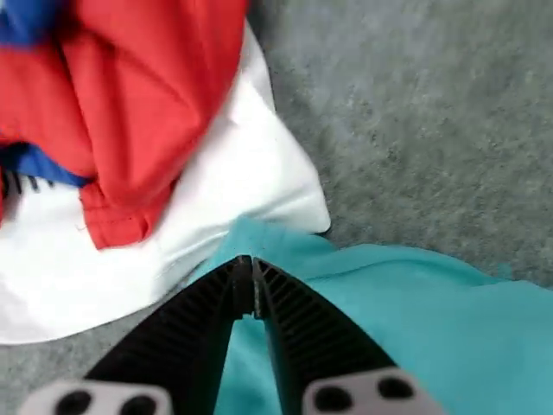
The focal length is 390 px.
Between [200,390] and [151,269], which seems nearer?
[200,390]

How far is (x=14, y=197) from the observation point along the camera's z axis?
151 mm

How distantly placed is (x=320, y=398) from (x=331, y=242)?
0.322 feet

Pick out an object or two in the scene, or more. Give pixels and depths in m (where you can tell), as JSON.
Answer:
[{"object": "red shirt", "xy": [148, 96]}, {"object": "white shirt", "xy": [251, 181], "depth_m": 0.150}]

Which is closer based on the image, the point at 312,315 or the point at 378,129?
the point at 312,315

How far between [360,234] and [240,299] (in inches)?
2.85

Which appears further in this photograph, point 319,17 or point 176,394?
point 319,17

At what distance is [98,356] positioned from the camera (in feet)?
0.584

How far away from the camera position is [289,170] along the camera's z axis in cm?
14.9

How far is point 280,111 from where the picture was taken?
0.152 m

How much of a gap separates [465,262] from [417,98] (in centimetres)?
7.5

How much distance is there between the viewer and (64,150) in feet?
0.417

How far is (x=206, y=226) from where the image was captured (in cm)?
15.5

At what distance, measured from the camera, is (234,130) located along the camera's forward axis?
14.7 centimetres

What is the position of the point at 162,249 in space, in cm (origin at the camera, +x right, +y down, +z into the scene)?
(-4.2, 1.9, 15.8)

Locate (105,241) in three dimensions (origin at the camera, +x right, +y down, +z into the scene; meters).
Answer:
(-0.062, 0.015, 0.154)

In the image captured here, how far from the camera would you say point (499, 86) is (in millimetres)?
153

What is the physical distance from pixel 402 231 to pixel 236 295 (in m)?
0.087
